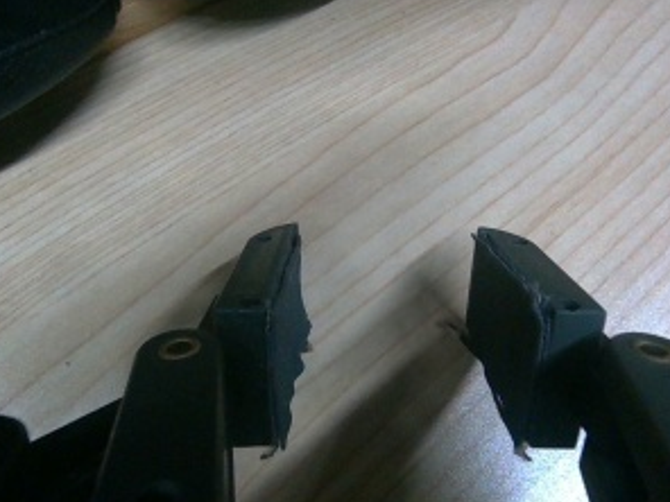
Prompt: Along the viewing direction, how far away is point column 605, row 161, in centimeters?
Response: 12.9 cm

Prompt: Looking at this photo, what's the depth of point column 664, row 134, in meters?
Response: 0.133 m

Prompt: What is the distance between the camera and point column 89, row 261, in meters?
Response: 0.113 m

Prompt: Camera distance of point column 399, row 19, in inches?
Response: 5.7 in

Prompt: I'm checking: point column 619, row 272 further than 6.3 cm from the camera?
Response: Yes

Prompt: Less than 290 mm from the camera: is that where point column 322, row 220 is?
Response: Yes

